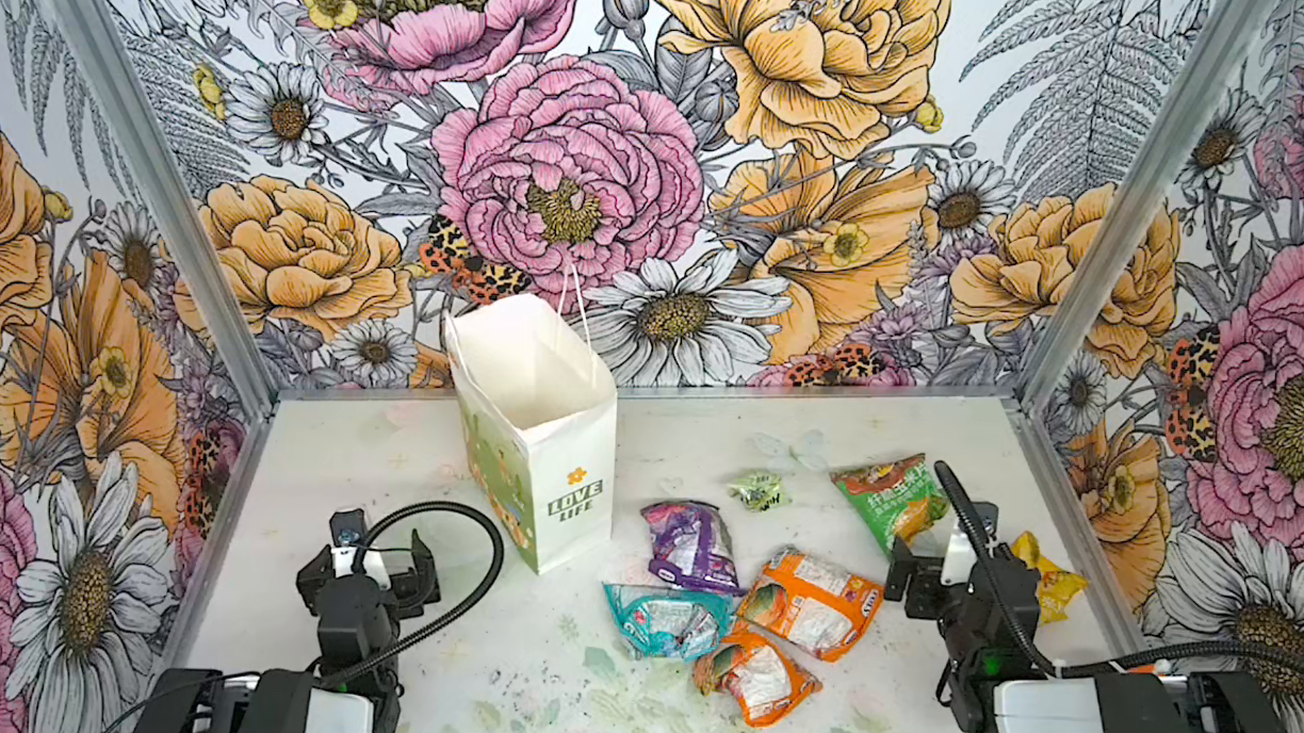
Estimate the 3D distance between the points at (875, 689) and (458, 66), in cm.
85.2
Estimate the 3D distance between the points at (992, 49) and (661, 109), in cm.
36.8
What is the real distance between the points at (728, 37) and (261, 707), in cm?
80.4
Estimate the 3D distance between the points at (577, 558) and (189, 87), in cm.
71.1
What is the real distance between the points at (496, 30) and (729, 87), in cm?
26.5
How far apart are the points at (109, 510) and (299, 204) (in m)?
0.434
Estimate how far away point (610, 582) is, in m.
1.024
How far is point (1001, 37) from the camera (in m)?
0.884
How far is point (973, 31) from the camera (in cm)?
87.9
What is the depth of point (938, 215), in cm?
104.6
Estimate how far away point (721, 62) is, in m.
0.906
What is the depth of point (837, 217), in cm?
105.0
